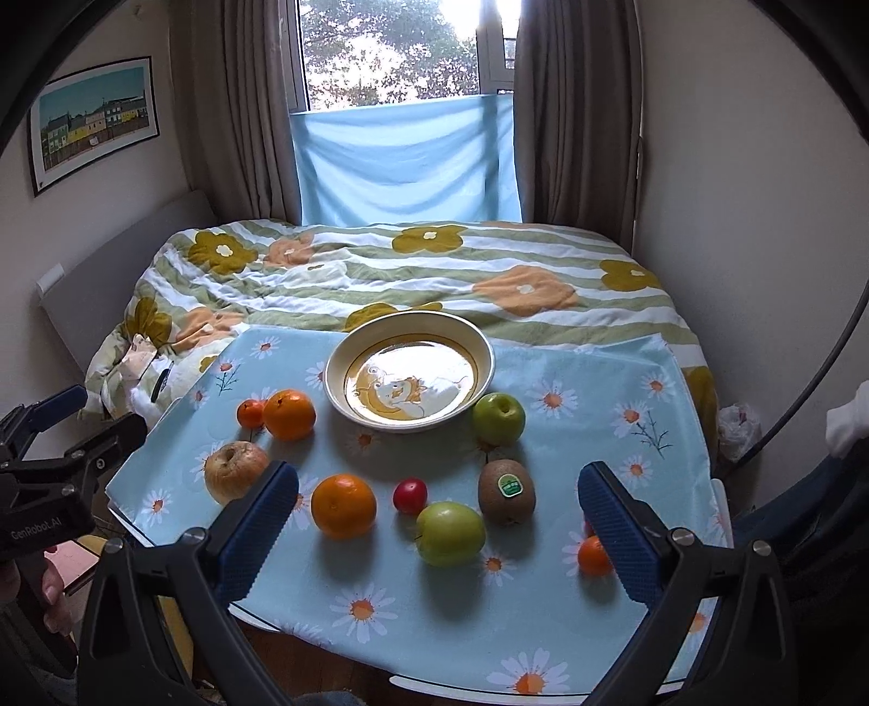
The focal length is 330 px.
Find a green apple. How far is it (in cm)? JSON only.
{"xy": [451, 533], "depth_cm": 22.0}
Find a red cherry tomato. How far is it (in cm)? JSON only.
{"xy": [411, 493], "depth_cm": 27.2}
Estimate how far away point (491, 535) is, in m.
0.259
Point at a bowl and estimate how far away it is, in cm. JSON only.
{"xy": [408, 371], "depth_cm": 40.7}
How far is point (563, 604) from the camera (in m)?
0.205
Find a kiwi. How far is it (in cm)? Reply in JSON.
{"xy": [505, 489], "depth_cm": 25.4}
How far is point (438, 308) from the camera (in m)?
0.790
